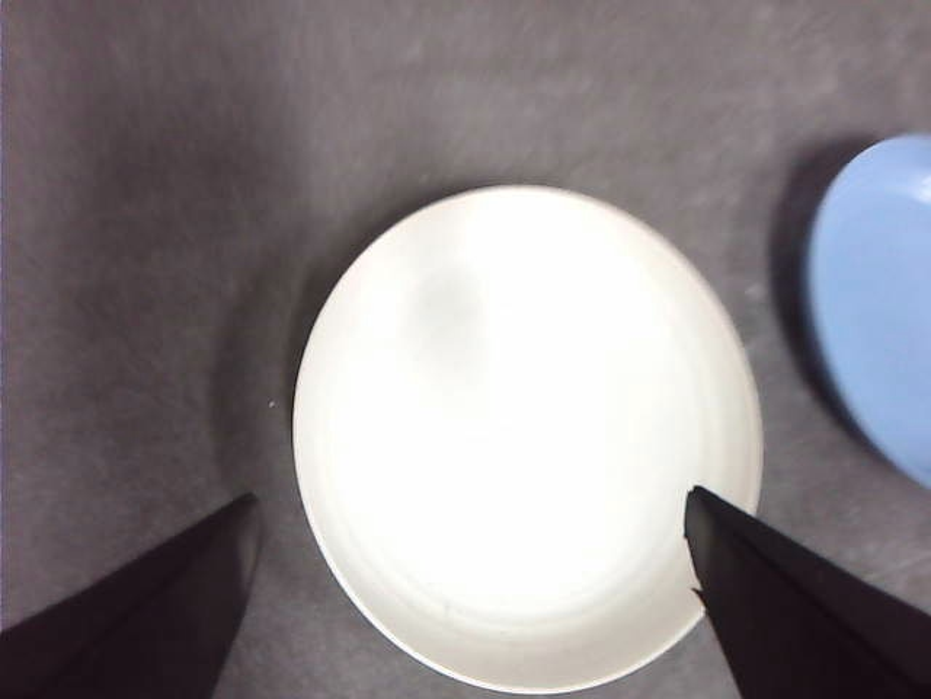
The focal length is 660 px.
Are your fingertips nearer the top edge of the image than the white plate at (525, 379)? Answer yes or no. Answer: no
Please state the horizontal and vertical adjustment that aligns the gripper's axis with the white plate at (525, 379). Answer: right 2.1 cm / down 4.5 cm
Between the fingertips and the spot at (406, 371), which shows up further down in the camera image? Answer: the fingertips
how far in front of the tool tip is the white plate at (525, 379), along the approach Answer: approximately 16.9 cm
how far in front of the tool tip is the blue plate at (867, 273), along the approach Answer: approximately 25.2 cm
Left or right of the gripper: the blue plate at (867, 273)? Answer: right
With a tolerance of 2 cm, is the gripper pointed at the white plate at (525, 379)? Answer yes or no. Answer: no
